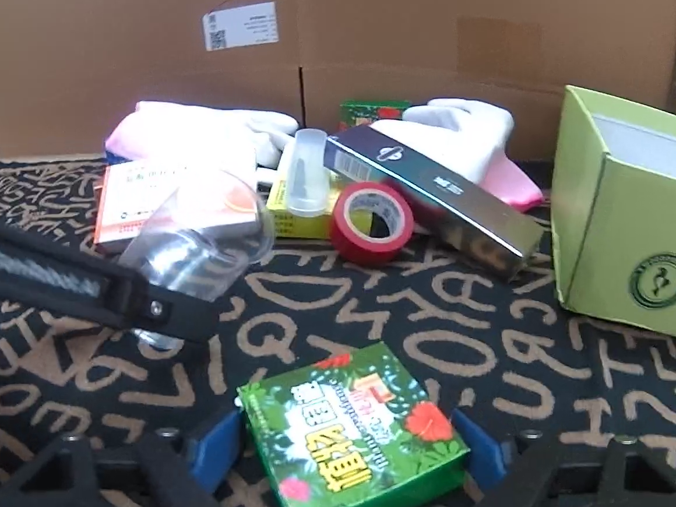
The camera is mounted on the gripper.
When the green carton at <352, 443> is moved to the tape roll, is the motion up or down in the image?
a: up b: down
a
Is the tape roll at a larger or smaller distance from the camera than the green carton at <352, 443>? Choose farther or closer.
a: farther b: closer
a
Is a gripper opening of 0.02 m too small to fit around the tape roll?
a: No b: Yes
b
